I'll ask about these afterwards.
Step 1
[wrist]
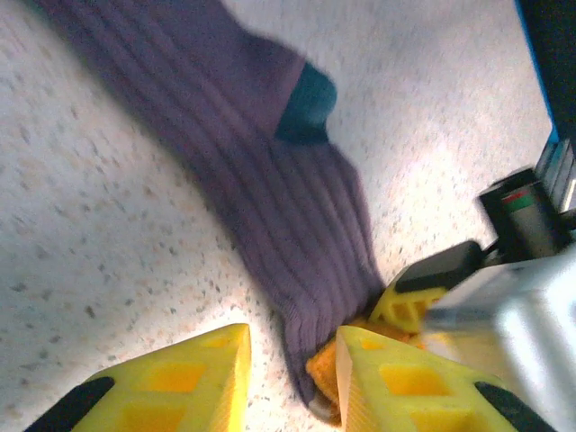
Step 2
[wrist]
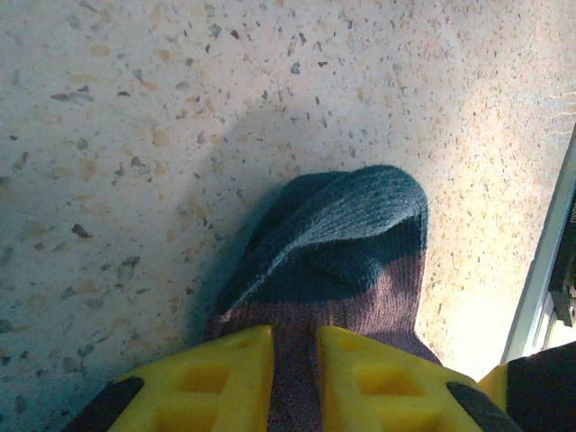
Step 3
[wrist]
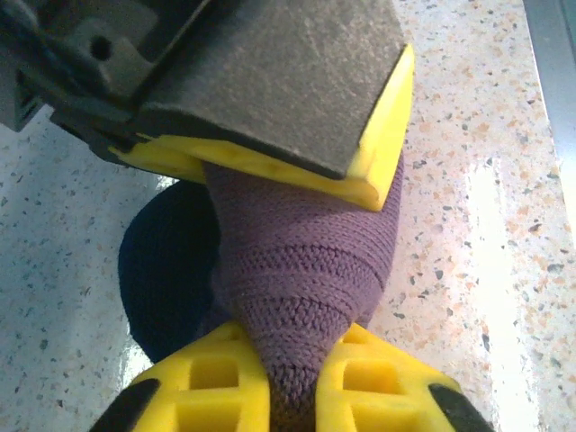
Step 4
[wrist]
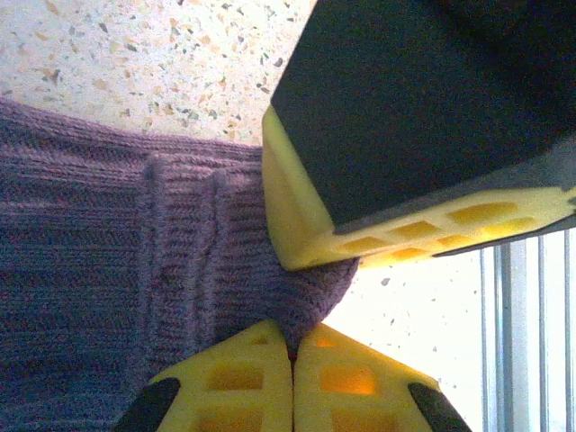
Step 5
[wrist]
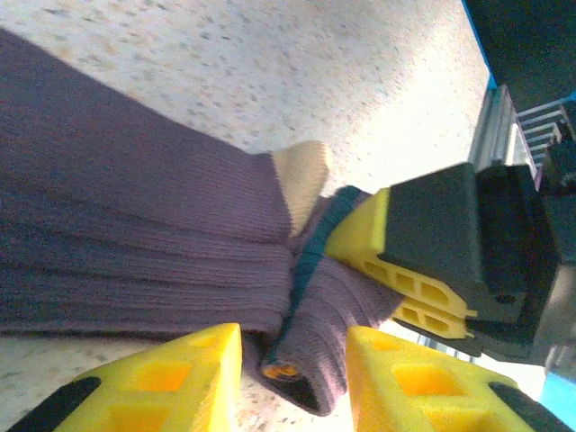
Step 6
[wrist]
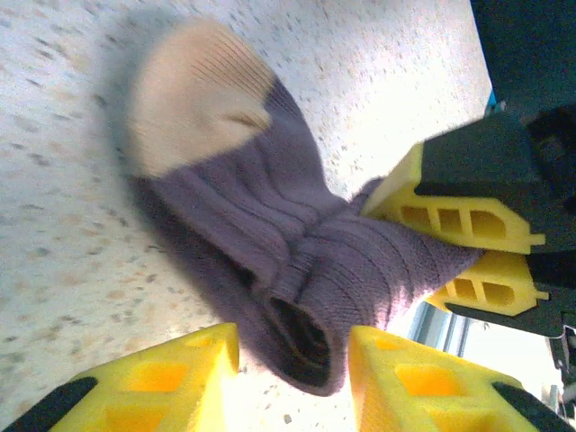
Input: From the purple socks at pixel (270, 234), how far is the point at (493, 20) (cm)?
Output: 64.2
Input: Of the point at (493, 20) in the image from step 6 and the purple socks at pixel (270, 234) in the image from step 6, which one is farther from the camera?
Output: point at (493, 20) in the image from step 6
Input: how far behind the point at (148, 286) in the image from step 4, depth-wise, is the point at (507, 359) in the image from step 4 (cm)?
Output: 11.3
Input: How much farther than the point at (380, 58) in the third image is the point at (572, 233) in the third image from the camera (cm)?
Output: 4.4
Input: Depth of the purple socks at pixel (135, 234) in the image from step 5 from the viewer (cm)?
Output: 12.0
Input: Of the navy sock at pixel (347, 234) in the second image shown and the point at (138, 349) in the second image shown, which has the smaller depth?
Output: point at (138, 349) in the second image shown
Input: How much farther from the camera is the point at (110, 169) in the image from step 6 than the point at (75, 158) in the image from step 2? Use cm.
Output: 3.2
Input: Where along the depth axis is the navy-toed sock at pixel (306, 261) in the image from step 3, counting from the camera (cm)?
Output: 7.2
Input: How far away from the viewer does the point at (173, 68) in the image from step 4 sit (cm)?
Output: 10.7
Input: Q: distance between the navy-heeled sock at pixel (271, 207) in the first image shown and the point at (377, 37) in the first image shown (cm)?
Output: 17.0
